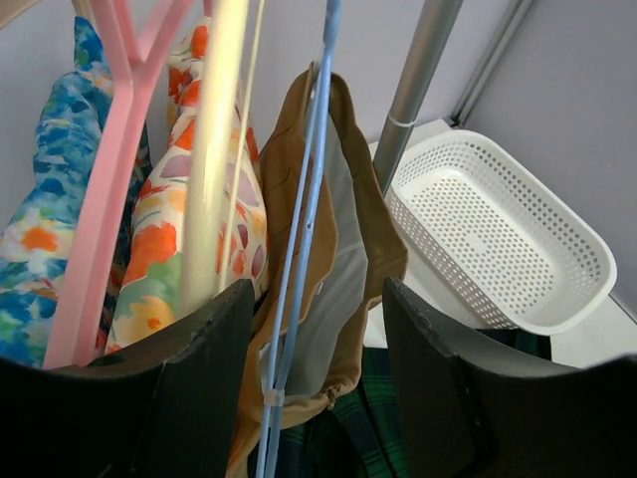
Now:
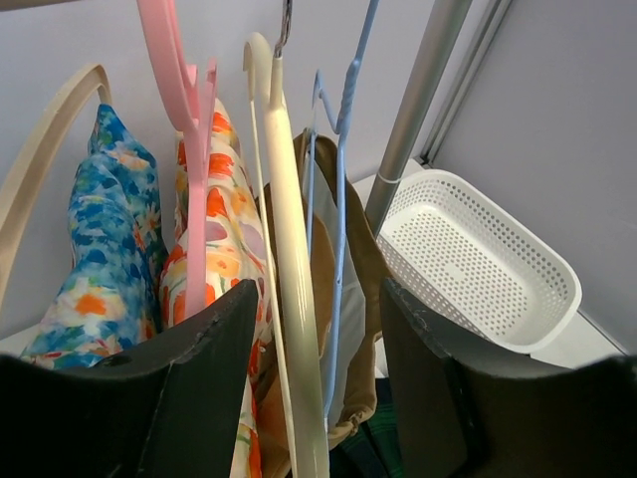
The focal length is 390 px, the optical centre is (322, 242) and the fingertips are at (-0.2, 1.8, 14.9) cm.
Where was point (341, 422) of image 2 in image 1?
[319, 393]
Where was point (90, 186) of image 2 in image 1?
[57, 109]
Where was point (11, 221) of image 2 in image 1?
out of view
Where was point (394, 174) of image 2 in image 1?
[407, 116]
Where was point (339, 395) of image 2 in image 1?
[325, 363]
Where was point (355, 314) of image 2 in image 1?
[355, 277]
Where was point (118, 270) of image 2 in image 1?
[79, 204]
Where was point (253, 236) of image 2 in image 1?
[240, 179]
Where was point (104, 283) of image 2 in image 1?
[58, 216]
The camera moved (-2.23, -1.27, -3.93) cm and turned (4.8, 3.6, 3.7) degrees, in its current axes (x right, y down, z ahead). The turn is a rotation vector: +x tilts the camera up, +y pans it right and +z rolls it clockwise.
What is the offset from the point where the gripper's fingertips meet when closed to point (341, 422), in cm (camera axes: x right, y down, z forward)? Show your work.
Same point in image 1: (319, 393)
Lens distortion: small
Without the rotation = (319, 393) rotated by (-4.8, -3.6, -3.7) degrees = (305, 433)
Shift in x = 305 - 341 = -36 px
Pixels from centre = 305 - 322 = -17 px
Depth = (focal length · move right - pixels from centre · move ahead) / shift = (390 · (-2.23) - (-17) · (-3.93)) / (-36) = (-869.7 - 66.81) / (-36) = -936.51 / (-36) = 26.0 cm
Right of the camera = (x - centre x) · depth / focal length = (341 - 322) · 26.0 / 390 = 1.3 cm
Down from the camera = (y - centre y) · depth / focal length = (422 - 242) · 26.0 / 390 = 12.0 cm
Offset = (right, down, depth) - fingertips = (1.3, 12.0, 26.0) - (-0.2, 1.8, 14.9) = (1.5, 10.2, 11.1) cm
Is that point where the fingertips would close? no
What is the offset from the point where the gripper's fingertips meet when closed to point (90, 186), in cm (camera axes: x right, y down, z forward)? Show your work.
Same point in image 1: (57, 109)
Lens distortion: small
Without the rotation = (57, 109) rotated by (-4.8, -3.6, -3.7) degrees = (19, 158)
Shift in x = 19 - 90 = -71 px
Pixels from centre = 19 - 322 = -303 px
Depth = (focal length · move right - pixels from centre · move ahead) / shift = (390 · (-2.23) - (-303) · (-3.93)) / (-71) = (-869.7 - 1190.79) / (-71) = -2060.49 / (-71) = 29.0 cm
Right of the camera ≈ -17.4 cm
Down from the camera ≈ -4.2 cm
Offset = (right, down, depth) - fingertips = (-17.4, -4.2, 29.0) - (-0.2, 1.8, 14.9) = (-17.2, -6.0, 14.1) cm
Is that point where the fingertips would close? no
